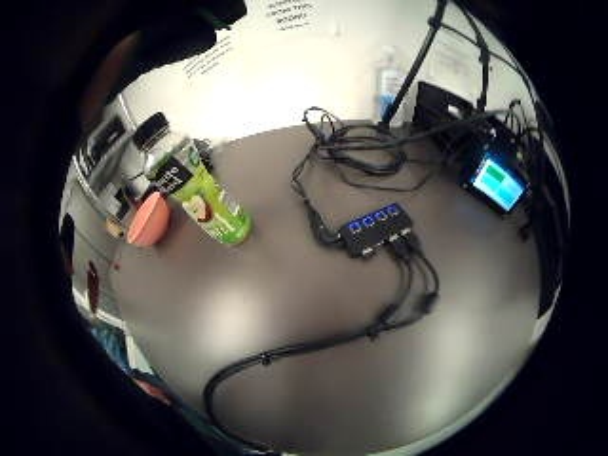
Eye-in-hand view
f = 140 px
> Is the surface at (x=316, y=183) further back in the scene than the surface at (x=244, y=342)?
yes
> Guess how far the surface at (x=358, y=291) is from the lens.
approx. 5.5 inches
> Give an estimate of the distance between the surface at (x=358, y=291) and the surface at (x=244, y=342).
approx. 6.1 inches
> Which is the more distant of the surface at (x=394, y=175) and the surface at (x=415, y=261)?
the surface at (x=394, y=175)
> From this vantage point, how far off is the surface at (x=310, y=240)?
approx. 7.6 inches
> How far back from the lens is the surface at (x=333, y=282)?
approx. 6.1 inches
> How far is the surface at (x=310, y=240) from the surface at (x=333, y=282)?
approx. 2.5 inches
